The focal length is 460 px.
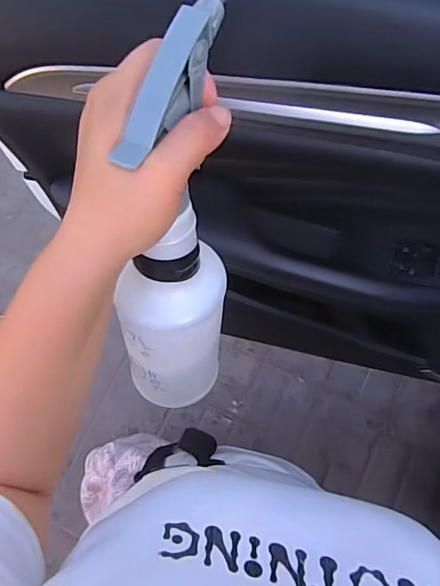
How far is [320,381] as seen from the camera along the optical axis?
1.388 metres

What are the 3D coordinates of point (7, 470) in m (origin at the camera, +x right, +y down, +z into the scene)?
(-0.134, 0.112, 0.275)

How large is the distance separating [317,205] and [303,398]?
89.9 cm

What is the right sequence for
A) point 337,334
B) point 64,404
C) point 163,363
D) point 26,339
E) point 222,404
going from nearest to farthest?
1. point 26,339
2. point 64,404
3. point 163,363
4. point 337,334
5. point 222,404

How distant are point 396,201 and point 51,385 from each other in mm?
454

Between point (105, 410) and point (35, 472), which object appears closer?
point (35, 472)

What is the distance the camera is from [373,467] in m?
1.310

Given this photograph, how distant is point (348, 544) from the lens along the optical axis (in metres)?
0.251

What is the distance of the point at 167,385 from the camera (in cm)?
39.7

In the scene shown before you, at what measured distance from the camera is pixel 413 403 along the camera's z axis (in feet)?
4.375

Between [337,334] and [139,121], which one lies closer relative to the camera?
[139,121]

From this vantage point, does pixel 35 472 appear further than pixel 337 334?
No

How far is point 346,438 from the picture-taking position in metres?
1.344

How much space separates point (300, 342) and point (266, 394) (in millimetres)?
570

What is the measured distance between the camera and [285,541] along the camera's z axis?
0.247 meters

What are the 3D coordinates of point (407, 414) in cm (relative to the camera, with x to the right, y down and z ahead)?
(53.2, 34.9, 133.4)

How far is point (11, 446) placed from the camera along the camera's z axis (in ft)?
0.882

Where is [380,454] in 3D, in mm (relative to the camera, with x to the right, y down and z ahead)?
(456, 464, 1318)

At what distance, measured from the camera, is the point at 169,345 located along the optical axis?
0.335 meters

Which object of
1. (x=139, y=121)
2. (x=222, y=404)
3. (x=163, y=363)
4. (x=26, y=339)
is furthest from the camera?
(x=222, y=404)

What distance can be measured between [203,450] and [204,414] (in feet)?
2.741

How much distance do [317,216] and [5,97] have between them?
1.201ft

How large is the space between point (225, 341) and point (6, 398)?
3.431ft
